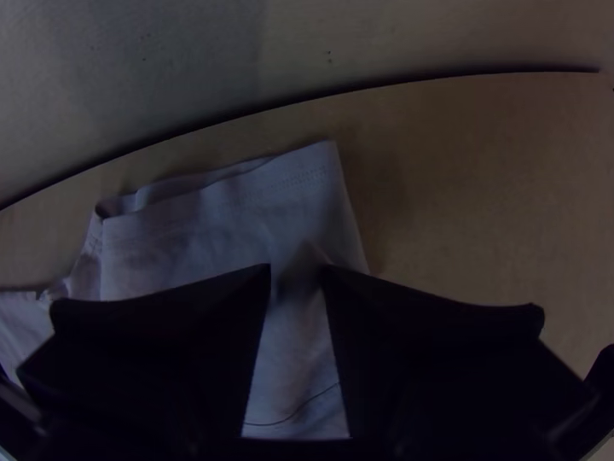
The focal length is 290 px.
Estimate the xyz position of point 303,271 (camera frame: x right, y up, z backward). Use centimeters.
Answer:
(-0.2, -1.8, -13.0)

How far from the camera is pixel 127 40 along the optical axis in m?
0.093

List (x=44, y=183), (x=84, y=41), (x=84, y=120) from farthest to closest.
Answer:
(x=44, y=183), (x=84, y=120), (x=84, y=41)

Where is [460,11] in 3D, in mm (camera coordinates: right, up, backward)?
(85, 113, -107)

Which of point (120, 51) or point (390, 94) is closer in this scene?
point (120, 51)

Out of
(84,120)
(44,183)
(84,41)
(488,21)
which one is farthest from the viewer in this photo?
(44,183)

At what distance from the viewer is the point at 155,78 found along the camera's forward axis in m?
0.124

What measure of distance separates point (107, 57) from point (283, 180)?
0.363 ft

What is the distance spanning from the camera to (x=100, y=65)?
0.101 m

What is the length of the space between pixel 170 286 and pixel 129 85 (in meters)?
0.109

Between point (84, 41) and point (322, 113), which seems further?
point (322, 113)

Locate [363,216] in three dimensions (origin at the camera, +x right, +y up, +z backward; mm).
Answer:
(28, 7, -141)

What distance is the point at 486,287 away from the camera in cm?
13.0

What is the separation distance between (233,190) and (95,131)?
0.111 m

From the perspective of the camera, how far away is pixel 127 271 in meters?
0.132

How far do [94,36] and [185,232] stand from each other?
0.108 metres

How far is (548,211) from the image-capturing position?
0.131m

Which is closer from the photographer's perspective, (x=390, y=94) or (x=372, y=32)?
(x=372, y=32)

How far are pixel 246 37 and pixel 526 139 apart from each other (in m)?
0.171

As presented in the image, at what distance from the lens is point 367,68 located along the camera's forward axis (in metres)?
0.150

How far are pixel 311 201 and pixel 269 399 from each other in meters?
0.100

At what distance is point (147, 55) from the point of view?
0.107 meters

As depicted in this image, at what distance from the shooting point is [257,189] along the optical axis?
0.142m
